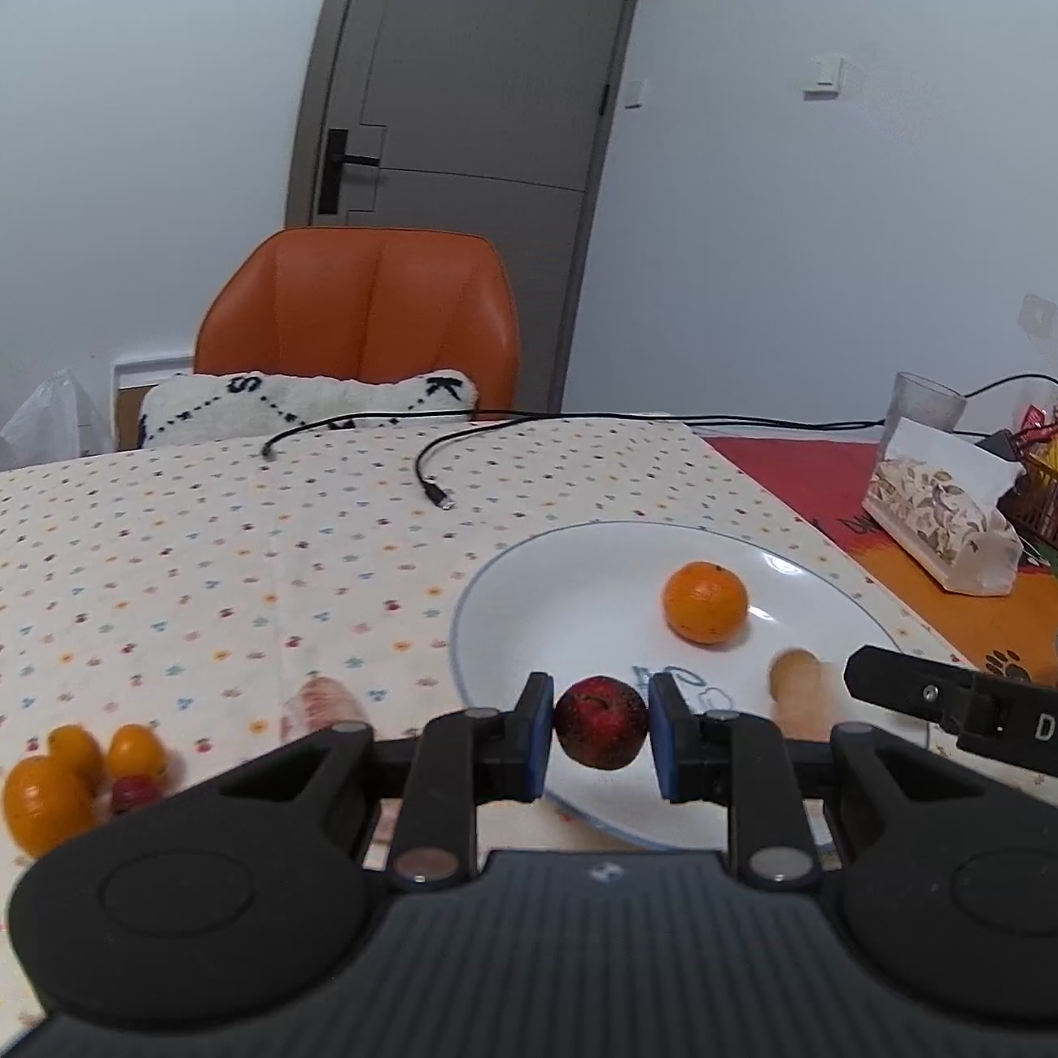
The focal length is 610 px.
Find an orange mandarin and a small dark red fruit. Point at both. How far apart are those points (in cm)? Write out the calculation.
Orange mandarin: pixel (706, 603), depth ≈ 28.8 cm
Small dark red fruit: pixel (601, 721), depth ≈ 13.2 cm
Gap across the image ≈ 5.0 cm
Depth gap = 28.8 - 13.2 = 15.6 cm
Total distance = √(gap across the image² + depth gap²) = √(5.0² + 15.6²) = 16.4 cm
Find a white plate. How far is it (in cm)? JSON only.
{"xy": [547, 587], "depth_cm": 29.0}
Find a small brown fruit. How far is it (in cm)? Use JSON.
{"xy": [795, 674], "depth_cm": 26.1}
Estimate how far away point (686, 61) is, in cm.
116.7
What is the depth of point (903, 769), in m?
0.082
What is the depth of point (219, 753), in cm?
19.1
